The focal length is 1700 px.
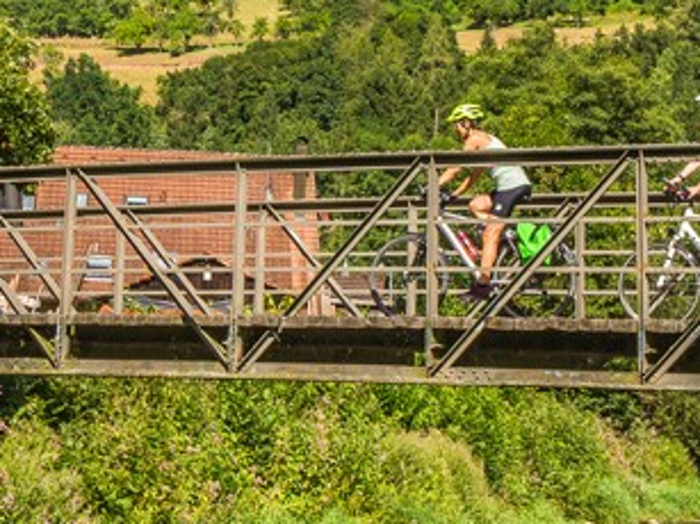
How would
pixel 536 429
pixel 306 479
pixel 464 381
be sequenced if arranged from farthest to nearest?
pixel 536 429, pixel 306 479, pixel 464 381

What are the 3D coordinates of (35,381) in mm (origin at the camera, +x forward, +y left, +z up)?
(26276, 4796, -1819)

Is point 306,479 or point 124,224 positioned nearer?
point 124,224

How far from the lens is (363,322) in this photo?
1165cm

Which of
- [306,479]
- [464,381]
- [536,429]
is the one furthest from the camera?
[536,429]

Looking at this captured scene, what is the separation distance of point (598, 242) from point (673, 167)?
1869 cm

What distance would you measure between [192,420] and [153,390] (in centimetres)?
92

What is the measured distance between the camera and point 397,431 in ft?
107

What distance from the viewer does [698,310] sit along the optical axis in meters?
11.5

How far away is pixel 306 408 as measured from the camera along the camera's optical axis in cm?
2988

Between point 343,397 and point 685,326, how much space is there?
68.4 ft

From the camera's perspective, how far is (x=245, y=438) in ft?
90.6

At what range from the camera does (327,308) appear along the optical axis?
116 feet

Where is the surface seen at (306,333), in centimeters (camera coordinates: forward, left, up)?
(1215, 30, -51)

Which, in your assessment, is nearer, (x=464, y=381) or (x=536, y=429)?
(x=464, y=381)

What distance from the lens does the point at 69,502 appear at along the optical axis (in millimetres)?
22676

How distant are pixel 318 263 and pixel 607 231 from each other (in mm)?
38122

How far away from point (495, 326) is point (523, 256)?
2.21 meters

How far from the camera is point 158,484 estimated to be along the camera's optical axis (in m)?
24.7

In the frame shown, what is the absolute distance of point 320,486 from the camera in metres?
28.3

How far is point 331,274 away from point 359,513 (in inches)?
679

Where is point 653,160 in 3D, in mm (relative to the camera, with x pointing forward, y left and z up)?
(11059, -1985, 663)

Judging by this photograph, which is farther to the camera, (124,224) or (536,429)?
(536,429)
